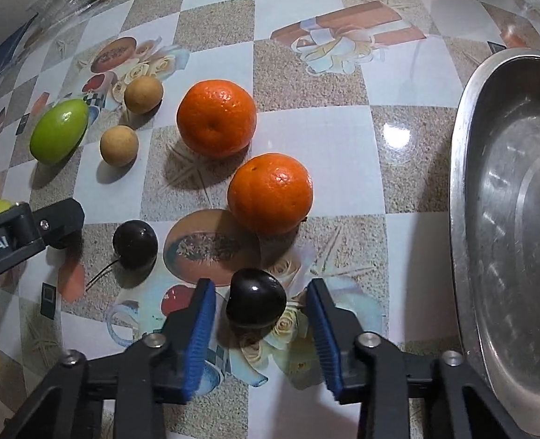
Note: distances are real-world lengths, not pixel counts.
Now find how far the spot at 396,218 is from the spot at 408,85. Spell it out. eighty-one millimetres
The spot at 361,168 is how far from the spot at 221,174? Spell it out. seventy-three millimetres
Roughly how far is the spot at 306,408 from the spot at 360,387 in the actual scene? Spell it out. seventy millimetres
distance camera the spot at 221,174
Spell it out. one hundred fifty-one millimetres
